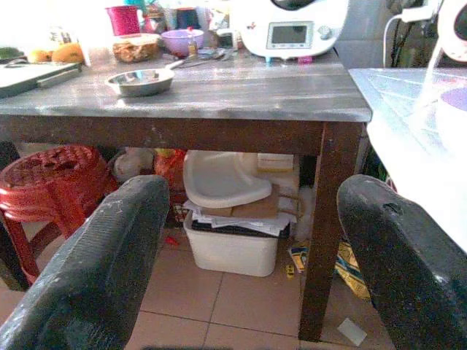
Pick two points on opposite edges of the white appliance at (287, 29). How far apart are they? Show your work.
Actual size ≈ 27.5 cm
Endpoints: (237, 29), (341, 29)
Size in the image = 341 − 237 = 104 px
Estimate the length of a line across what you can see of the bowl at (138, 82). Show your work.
Actual size ≈ 12.4 cm
Endpoints: (108, 85), (171, 80)
Size in the image = √((171 − 108)² + (85 − 80)²) = 63 px
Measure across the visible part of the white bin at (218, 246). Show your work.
Actual size ≈ 31.3 cm
Endpoints: (188, 237), (274, 264)
Size in the image = √((274 − 188)² + (264 − 237)²) = 90 px
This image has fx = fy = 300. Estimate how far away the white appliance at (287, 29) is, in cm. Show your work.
Distance = focal length × actual size / size in the image = 300 × 27.5 / 104 = 79.3 cm
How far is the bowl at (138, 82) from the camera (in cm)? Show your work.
Distance = focal length × actual size / size in the image = 300 × 12.4 / 63 = 59.0 cm
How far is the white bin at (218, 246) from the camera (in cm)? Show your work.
Distance = focal length × actual size / size in the image = 300 × 31.3 / 90 = 104.3 cm
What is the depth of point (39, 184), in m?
0.81
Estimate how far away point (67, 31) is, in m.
1.05
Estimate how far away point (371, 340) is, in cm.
85.6
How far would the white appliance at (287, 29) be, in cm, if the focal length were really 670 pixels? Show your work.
Distance = focal length × actual size / size in the image = 670 × 27.5 / 104 = 177.2 cm
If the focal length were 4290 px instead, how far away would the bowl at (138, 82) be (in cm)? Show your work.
Distance = focal length × actual size / size in the image = 4290 × 12.4 / 63 = 844.4 cm
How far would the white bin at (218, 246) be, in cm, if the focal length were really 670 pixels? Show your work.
Distance = focal length × actual size / size in the image = 670 × 31.3 / 90 = 233.0 cm
